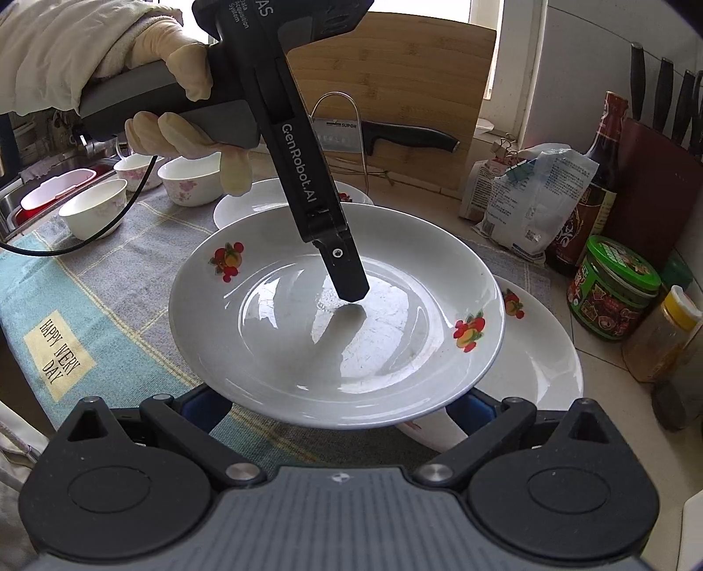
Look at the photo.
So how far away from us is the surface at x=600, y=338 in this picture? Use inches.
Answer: 10.6 inches
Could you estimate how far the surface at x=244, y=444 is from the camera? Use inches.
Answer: 7.2 inches
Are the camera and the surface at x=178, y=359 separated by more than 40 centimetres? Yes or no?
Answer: no
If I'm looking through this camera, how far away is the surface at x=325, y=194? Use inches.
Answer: 5.1 inches
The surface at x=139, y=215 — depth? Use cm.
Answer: 38.6 centimetres
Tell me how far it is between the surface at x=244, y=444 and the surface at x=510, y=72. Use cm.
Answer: 61.4 centimetres
